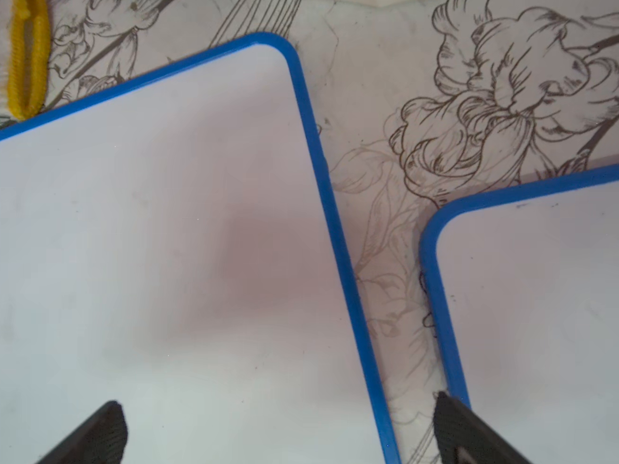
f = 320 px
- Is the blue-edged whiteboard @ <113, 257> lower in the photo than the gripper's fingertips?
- No.
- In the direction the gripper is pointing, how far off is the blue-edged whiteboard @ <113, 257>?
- 0.075 m.
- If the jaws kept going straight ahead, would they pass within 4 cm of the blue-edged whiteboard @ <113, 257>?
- No.
